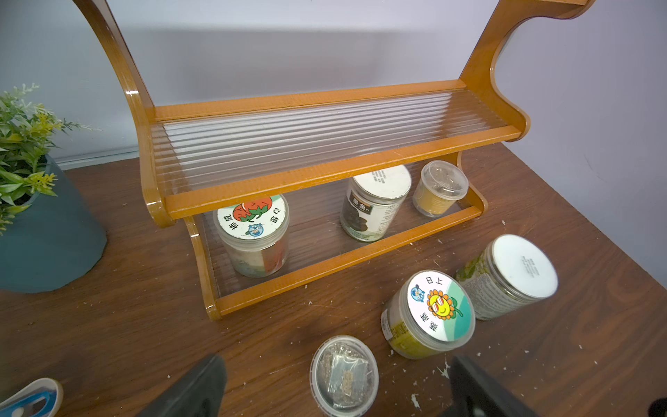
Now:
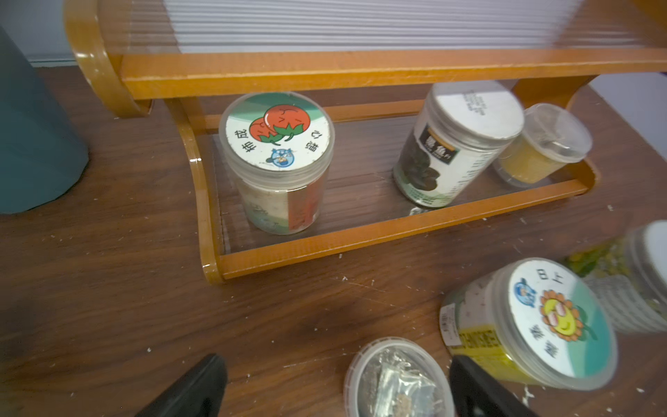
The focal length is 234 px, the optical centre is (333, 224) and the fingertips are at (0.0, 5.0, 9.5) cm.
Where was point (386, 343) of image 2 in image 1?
[334, 339]
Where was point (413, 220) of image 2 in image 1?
[356, 253]
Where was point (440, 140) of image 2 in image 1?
[360, 201]
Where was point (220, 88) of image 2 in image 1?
[218, 206]
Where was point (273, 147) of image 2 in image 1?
[249, 224]
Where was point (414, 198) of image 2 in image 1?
[356, 236]
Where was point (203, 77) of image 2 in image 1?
[209, 203]
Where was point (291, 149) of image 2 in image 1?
[261, 223]
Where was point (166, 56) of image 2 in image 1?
[188, 194]
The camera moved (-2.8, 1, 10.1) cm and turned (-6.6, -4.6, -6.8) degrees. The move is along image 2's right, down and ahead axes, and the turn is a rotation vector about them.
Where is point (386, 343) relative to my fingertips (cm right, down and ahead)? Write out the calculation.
Same point in image 1: (334, 339)
Lens distortion: small
Without the rotation = (334, 339) rotated by (6.6, 4.6, 6.8) degrees = (341, 308)
Shift in x = 341 - 386 = -45 px
Pixels from centre = 341 - 333 = 8 px
Depth = (focal length * move right - pixels from centre * move ahead) / shift = (234 * (-2.8) - 8 * 10.1) / (-45) = (-655.2 - 80.8) / (-45) = -736 / (-45) = 16.4 cm
Right of the camera: about 3.7 cm
Down from the camera: about 7.7 cm
From the fingertips = (right, down, depth) - fingertips = (3.7, 7.7, 16.4) - (0.0, 5.0, 9.5) = (3.7, 2.7, 6.9) cm
Would closing now pinch that exact spot? no
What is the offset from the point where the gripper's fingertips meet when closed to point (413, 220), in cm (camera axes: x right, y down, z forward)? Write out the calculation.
Same point in image 1: (356, 253)
Lens distortion: small
Without the rotation = (356, 253) rotated by (6.6, 4.6, 6.8) degrees = (373, 230)
Shift in x = 373 - 413 = -40 px
Pixels from centre = 373 - 333 = 40 px
Depth = (focal length * move right - pixels from centre * move ahead) / shift = (234 * (-2.8) - 40 * 10.1) / (-40) = (-655.2 - 404) / (-40) = -1059.2 / (-40) = 26.5 cm
Right of the camera = (x - centre x) * depth / focal length = (413 - 333) * 26.5 / 234 = 9.1 cm
Down from the camera = (y - centre y) * depth / focal length = (220 - 224) * 26.5 / 234 = -0.5 cm
From the fingertips = (right, down, depth) - fingertips = (9.1, -0.5, 26.5) - (0.0, 5.0, 9.5) = (9.1, -5.5, 17.0) cm
Would closing now pinch that exact spot? no
